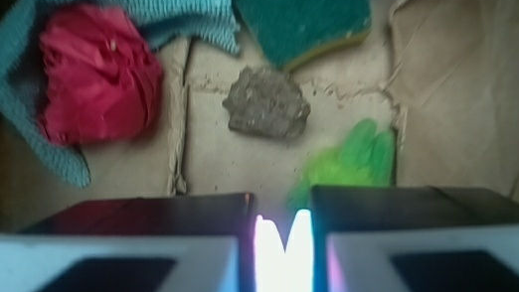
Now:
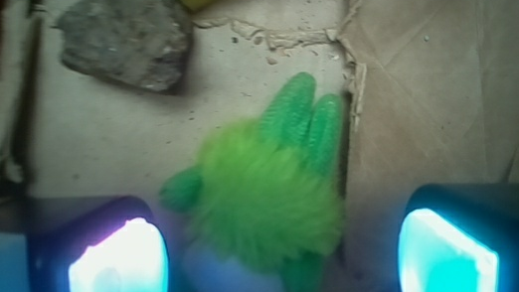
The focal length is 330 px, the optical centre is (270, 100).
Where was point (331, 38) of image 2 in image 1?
[381, 89]
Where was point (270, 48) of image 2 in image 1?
[339, 97]
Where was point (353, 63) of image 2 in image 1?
[397, 106]
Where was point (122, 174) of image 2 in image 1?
[246, 185]
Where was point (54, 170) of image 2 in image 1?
[202, 183]
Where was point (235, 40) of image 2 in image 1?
[314, 92]
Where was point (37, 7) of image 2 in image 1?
[186, 77]
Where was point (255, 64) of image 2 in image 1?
[328, 108]
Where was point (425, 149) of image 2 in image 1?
[452, 165]
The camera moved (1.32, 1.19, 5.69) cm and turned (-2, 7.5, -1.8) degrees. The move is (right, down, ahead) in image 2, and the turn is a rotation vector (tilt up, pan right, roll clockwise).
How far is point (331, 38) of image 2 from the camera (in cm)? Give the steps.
Same point in image 1: (381, 89)
Lens distortion: small
Without the rotation = (381, 89) rotated by (2, -7.5, 1.8) degrees = (335, 81)
Disparity in y = 81 − 38 = 43 px
Pixels from centre = 81 − 100 = -19 px
Depth = (focal length × move down − pixels from centre × move ahead) ÷ disparity = (330 × 1.19 − (-19) × 5.69) ÷ 43 = (392.7 − (-108.11)) ÷ 43 = 500.81 ÷ 43 = 11.6 cm
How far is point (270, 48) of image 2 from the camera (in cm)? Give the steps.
Same point in image 1: (339, 97)
Lens distortion: small
Without the rotation = (339, 97) rotated by (2, -7.5, 1.8) degrees = (295, 87)
Disparity in y = 87 − 48 = 39 px
Pixels from centre = 87 − 100 = -13 px
Depth = (focal length × move down − pixels from centre × move ahead) ÷ disparity = (330 × 1.19 − (-13) × 5.69) ÷ 39 = (392.7 − (-73.97)) ÷ 39 = 466.67 ÷ 39 = 12.0 cm
